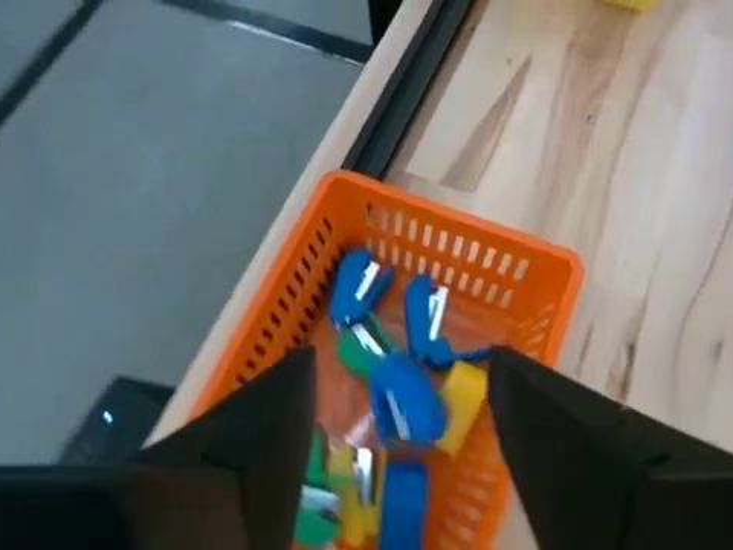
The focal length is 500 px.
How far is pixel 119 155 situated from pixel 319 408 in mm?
1382

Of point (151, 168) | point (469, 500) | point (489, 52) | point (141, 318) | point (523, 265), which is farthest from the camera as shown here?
point (151, 168)

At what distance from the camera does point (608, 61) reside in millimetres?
297

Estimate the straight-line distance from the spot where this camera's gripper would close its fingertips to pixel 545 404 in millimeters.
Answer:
36

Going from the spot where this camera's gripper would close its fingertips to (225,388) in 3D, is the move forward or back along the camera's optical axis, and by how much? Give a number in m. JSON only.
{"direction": "forward", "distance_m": 0.081}

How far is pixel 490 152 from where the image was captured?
28.0 cm

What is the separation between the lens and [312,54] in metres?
1.449

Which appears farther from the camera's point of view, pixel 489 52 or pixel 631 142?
pixel 489 52

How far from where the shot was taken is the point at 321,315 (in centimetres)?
24.3

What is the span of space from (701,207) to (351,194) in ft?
0.608

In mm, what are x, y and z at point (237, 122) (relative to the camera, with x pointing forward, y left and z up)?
(1378, 361, 424)

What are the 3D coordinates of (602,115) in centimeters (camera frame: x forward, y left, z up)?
(28.3, -13.5, 9.1)

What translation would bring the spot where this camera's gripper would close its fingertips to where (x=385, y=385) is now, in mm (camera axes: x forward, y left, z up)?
(95, 1, -26)

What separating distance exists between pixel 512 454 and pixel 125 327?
1.245 m

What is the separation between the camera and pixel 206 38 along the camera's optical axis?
150.8 centimetres

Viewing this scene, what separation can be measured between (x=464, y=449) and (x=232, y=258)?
1.083 m

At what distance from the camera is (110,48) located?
1.526 m

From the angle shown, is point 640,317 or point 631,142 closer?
point 640,317

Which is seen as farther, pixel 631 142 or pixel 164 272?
pixel 164 272

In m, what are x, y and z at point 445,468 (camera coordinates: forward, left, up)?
(0.213, -0.034, -0.084)

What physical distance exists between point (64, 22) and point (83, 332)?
1.083 metres

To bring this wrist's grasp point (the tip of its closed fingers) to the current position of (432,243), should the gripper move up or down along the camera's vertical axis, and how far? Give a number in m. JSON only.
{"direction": "up", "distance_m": 0.034}

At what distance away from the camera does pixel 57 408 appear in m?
1.114

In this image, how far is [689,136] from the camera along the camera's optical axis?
10.78 inches

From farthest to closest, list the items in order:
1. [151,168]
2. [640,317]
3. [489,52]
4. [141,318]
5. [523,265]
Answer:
1. [151,168]
2. [141,318]
3. [489,52]
4. [640,317]
5. [523,265]

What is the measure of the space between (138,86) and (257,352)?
4.996ft

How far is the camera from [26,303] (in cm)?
122.2
